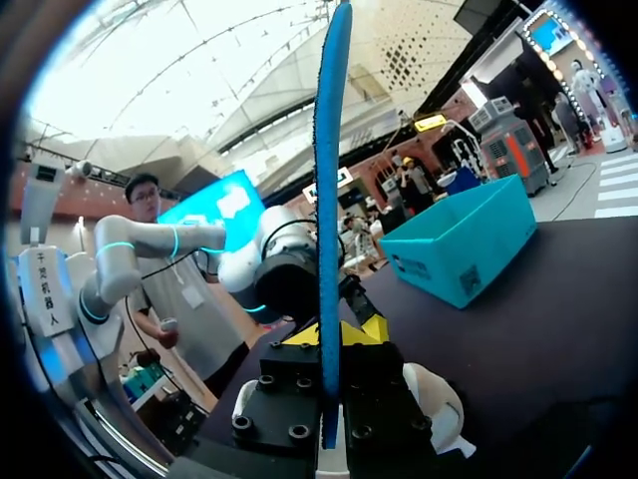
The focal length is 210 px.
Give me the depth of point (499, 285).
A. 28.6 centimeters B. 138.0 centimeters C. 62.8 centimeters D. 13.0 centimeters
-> A.
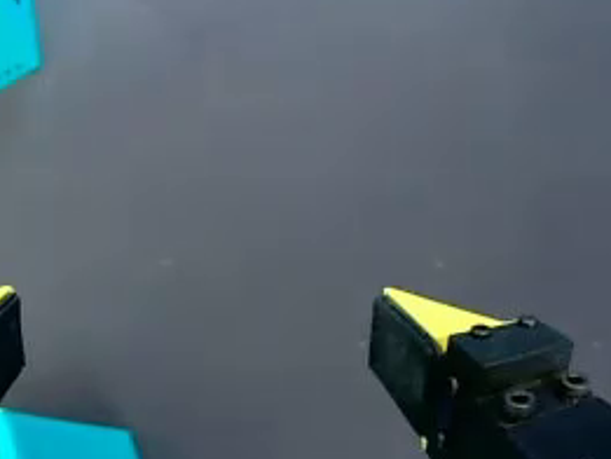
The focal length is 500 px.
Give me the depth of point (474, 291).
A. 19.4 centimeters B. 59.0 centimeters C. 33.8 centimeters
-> C.
